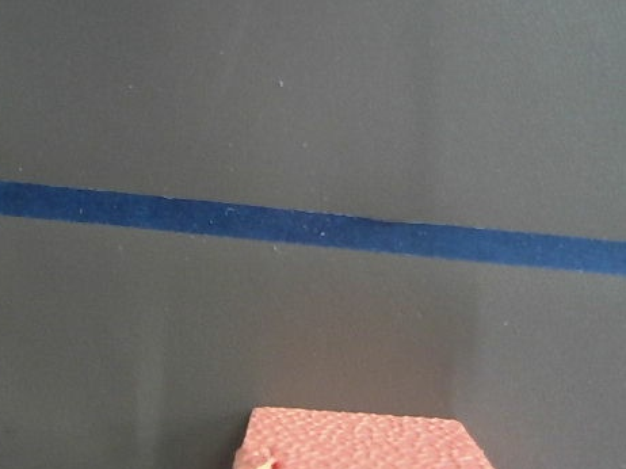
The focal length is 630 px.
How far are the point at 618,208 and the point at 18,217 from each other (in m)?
0.173

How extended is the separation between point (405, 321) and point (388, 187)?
39 mm

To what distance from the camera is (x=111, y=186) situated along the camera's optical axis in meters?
0.180

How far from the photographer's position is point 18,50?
178mm

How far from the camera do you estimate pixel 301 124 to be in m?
0.180

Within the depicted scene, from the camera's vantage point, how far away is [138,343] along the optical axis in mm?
182

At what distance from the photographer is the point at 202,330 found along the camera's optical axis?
0.182m

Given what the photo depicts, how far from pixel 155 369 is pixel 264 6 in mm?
109

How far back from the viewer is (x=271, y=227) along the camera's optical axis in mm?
181

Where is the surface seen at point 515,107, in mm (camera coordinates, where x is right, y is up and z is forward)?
(59, 37, 181)

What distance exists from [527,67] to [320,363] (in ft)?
0.343

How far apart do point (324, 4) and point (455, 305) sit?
95 millimetres

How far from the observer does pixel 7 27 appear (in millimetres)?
178

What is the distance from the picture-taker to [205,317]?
18.2cm

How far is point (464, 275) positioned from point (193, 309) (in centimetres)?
7.9

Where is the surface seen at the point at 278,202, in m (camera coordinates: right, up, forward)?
(-0.010, 0.009, 0.181)

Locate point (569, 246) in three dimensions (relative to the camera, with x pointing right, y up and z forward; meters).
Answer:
(0.074, -0.003, 0.183)

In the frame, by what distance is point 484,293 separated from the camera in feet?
0.601
